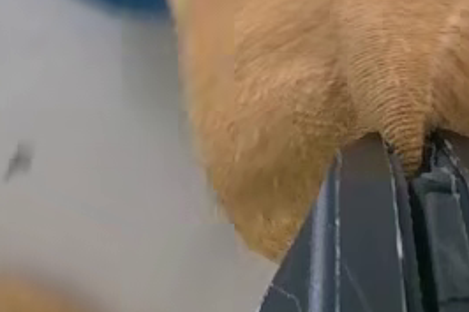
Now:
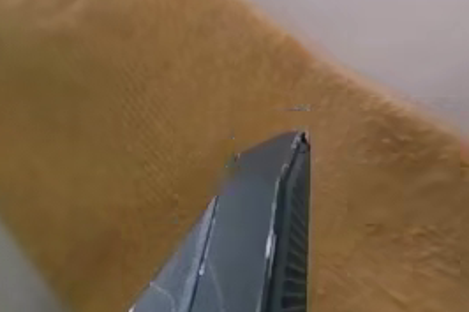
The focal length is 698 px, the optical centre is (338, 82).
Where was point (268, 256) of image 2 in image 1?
on the gripper
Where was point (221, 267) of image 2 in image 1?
on the gripper
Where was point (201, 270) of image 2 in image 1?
on the gripper
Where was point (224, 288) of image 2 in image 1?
on the gripper
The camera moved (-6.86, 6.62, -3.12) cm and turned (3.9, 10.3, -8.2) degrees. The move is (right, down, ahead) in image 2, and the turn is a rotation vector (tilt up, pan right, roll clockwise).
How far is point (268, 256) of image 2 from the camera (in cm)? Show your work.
In image 1: it moves with the camera, so can't triangulate
Depth by eye ≈ 6.8 cm
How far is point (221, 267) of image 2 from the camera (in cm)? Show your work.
In image 1: it moves with the camera, so can't triangulate
Depth by eye ≈ 6.7 cm
